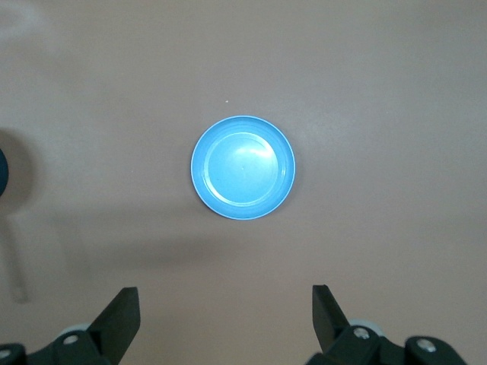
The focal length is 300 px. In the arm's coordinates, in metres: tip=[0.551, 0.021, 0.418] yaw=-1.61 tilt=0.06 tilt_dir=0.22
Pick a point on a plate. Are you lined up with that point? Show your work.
Plate: at (242, 160)
Spot straight below the gripper: (241, 201)
Error right in the picture ≈ 0.003 m
Error up in the picture ≈ 0.082 m
Picture right, in the arm's axes = (cos(yaw), sin(yaw)) = (cos(-1.61), sin(-1.61)) = (-0.039, -0.999)
Picture up, in the arm's axes = (-sin(yaw), cos(yaw)) = (0.999, -0.039)
Move = error right × picture right + error up × picture up = 0.003 × (-0.039, -0.999) + 0.082 × (0.999, -0.039) = (0.082, -0.006) m
New position = tip + move = (0.551, 0.021) + (0.082, -0.006) = (0.633, 0.015) m
Distance to move = √(0.082² + (-0.006)²) = 0.082 m
Lined up (within 0.02 m)? 0.082 ≥ 0.02, so no
